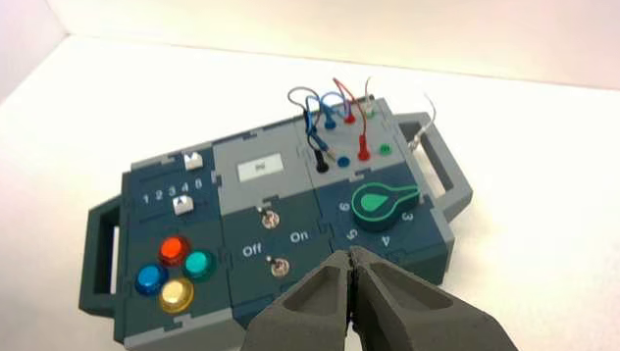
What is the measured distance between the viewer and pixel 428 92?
587 mm

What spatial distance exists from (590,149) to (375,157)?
0.272m

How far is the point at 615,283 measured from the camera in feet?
1.287

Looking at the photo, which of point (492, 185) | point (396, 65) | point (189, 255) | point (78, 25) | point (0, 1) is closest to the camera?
point (189, 255)

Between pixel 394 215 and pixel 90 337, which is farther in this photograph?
pixel 90 337

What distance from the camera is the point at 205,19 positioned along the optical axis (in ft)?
2.276

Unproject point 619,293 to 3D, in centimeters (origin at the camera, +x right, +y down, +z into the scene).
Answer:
(30.0, 11.5, 38.6)

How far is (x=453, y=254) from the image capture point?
443mm

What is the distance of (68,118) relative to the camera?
2.320 feet

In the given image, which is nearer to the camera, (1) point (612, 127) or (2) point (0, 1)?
(1) point (612, 127)

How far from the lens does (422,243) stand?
36.7 cm

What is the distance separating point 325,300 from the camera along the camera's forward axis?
93 mm

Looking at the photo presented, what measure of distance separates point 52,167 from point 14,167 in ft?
0.232

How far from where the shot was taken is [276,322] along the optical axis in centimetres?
8.2

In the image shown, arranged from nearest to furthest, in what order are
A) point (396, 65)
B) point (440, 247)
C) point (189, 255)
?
point (440, 247) → point (189, 255) → point (396, 65)

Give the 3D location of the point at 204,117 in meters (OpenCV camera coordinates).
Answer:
(-0.160, -0.088, 0.646)

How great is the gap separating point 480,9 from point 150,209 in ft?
1.497

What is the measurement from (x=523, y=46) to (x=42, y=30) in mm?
844

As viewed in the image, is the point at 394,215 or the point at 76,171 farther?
the point at 76,171

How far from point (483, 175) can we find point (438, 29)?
209 millimetres

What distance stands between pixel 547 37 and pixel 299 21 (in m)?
0.338

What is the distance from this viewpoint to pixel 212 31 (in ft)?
2.334

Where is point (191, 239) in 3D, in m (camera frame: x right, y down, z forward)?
(-0.117, 0.064, 0.417)
